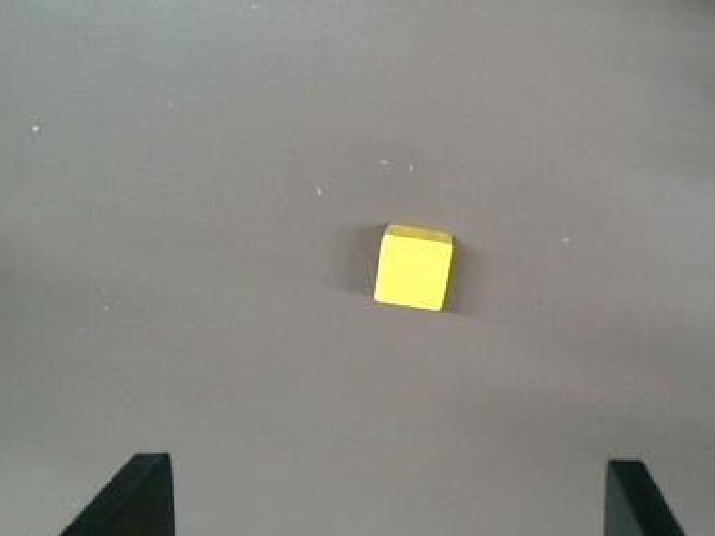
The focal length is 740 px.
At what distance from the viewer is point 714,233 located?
0.537 metres

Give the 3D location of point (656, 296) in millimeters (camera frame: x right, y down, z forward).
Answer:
(232, 23, 553)

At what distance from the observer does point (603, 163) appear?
0.536m

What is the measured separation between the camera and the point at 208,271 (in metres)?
0.592

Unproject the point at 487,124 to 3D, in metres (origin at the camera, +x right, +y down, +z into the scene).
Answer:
(0.097, -0.107, 0.540)

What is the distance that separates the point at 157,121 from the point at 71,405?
0.241 meters

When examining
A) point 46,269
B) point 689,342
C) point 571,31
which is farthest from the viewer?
point 46,269

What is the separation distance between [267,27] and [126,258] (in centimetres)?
20.9

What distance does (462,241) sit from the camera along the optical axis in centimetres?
56.2

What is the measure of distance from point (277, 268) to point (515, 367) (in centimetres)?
20.2

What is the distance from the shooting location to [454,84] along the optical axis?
1.761ft

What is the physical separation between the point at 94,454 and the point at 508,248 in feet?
1.226

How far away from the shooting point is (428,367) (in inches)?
23.13

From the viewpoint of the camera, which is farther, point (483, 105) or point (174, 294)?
point (174, 294)

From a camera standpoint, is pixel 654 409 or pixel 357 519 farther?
pixel 357 519

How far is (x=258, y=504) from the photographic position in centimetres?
63.0

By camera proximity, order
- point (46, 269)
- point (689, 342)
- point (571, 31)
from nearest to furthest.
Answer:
point (571, 31) → point (689, 342) → point (46, 269)

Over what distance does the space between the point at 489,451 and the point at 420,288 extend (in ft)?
0.533

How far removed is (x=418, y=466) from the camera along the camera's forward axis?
23.89 inches

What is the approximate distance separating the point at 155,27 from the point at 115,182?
0.121 metres

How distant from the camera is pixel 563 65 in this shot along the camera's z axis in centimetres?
52.4

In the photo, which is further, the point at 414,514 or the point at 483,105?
the point at 414,514

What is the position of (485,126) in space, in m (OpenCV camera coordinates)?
(0.096, -0.106, 0.541)
